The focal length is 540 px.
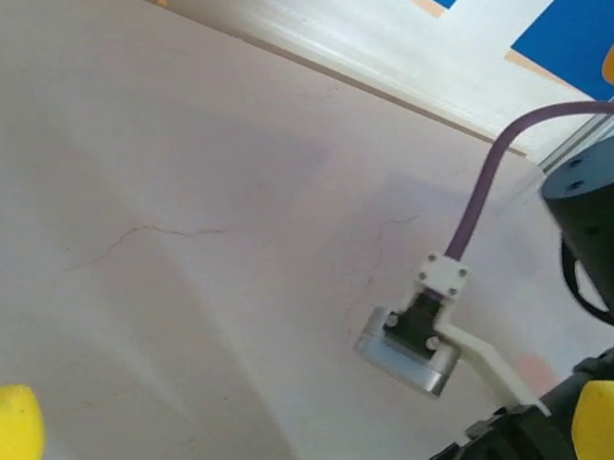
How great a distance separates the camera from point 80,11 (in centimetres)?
43.3

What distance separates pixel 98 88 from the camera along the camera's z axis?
385 millimetres

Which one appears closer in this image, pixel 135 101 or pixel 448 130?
pixel 135 101

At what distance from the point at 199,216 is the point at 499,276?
1.098 ft

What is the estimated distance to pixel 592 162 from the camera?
0.21m

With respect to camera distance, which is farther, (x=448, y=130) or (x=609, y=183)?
(x=448, y=130)

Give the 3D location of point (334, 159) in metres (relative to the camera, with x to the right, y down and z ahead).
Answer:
(0.027, -0.068, 0.513)

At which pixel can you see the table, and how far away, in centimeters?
(135, 159), 35.8 centimeters

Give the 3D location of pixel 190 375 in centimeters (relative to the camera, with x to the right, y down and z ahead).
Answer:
(-6.0, 7.5, 27.9)

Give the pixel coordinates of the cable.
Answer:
[481,194]

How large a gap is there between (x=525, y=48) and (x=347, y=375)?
1.881 ft

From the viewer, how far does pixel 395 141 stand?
0.62m

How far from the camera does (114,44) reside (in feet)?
1.41

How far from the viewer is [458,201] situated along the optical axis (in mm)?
611

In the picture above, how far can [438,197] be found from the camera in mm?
586

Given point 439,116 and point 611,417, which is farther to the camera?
point 439,116

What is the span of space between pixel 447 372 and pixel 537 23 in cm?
62.3

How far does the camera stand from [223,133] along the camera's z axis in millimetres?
437

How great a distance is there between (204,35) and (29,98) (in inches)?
9.06
